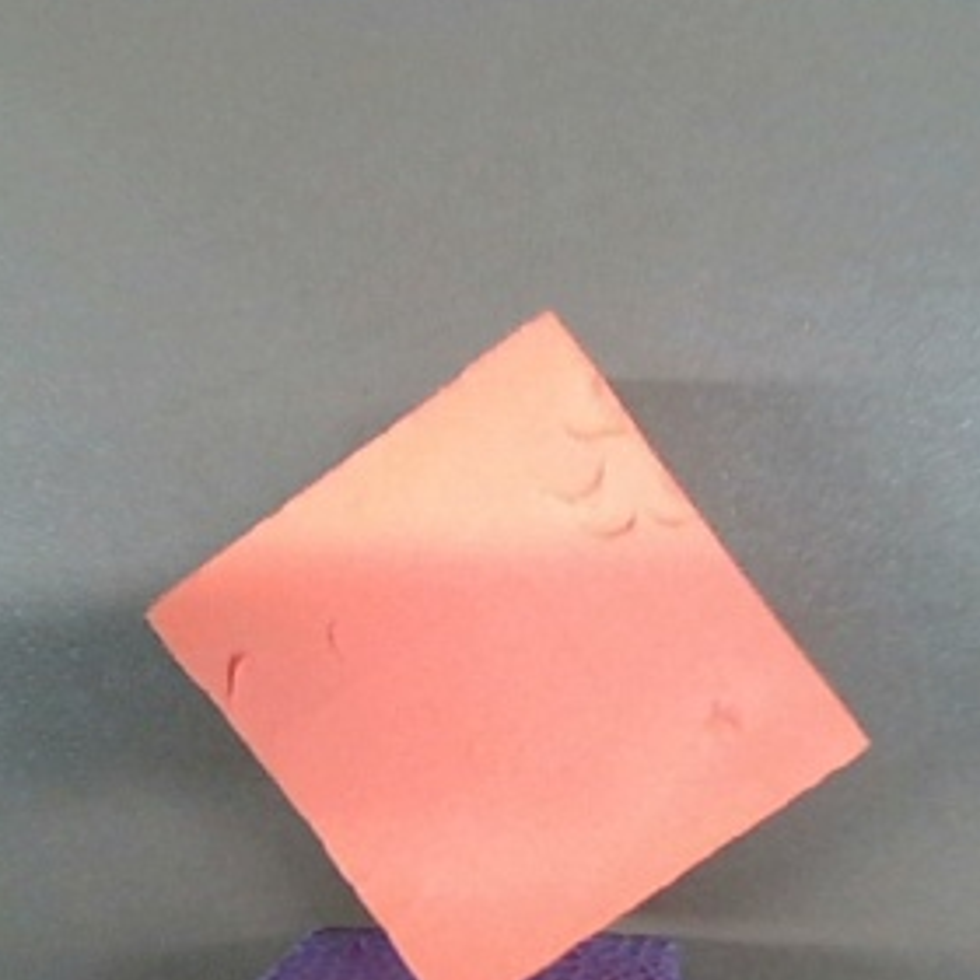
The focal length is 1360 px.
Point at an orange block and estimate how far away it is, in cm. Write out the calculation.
Pixel: (491, 652)
Edges: (347, 460), (660, 886)
Apparent size = sqrt((660 - 347)**2 + (886 - 460)**2) = 529 px
True size ~ 6.1 cm
Depth = focal length * true size / apparent size = 1360 * 6.1 / 529 = 15.7 cm
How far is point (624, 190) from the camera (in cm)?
21.0
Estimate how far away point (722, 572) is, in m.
0.15
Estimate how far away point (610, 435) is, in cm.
15.4
